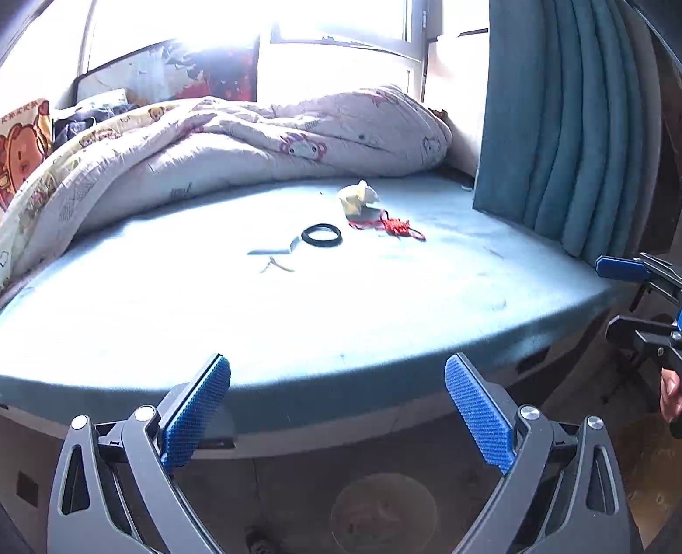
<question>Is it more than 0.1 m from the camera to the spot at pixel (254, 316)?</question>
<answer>yes</answer>
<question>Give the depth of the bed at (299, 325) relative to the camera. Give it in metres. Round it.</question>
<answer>~0.20 m</answer>
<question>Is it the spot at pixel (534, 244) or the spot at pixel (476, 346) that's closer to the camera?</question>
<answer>the spot at pixel (476, 346)</answer>
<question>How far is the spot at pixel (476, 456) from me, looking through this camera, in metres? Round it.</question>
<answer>~0.72 m</answer>
